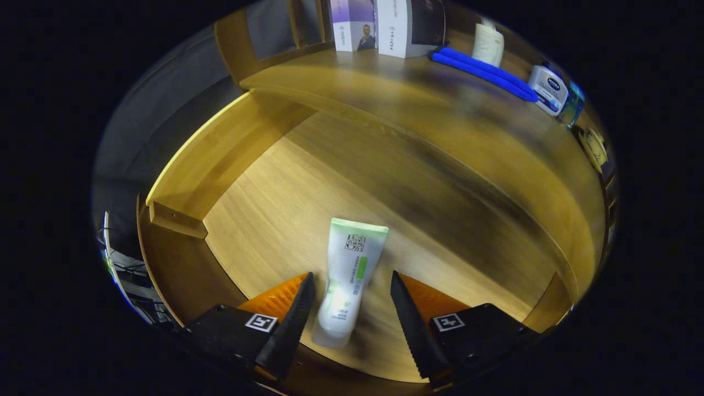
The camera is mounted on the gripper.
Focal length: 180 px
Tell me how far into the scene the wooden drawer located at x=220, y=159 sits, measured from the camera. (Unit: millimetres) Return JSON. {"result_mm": 158}
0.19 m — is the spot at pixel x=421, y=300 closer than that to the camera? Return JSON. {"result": true}
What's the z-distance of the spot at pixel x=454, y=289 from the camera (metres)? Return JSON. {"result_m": 0.139}
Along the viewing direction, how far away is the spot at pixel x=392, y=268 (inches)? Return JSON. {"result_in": 6.0}
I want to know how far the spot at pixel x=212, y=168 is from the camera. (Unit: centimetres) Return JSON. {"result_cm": 15.4}
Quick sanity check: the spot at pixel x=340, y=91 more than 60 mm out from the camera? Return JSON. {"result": true}
